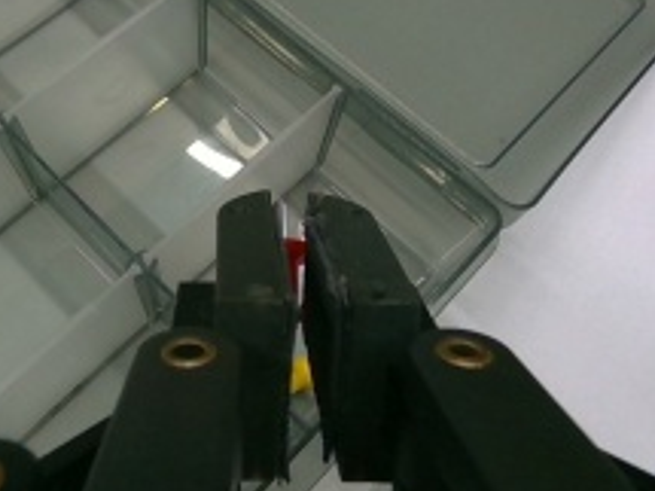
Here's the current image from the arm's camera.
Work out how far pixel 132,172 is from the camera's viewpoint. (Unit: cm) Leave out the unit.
18.5
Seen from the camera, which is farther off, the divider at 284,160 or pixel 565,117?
pixel 565,117
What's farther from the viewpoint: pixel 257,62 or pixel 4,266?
pixel 257,62
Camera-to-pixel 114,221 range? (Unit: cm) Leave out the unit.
17.8
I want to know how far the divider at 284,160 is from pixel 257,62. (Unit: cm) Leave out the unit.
5.6
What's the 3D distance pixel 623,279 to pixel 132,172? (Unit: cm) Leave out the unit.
14.2
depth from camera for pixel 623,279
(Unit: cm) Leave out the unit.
19.9
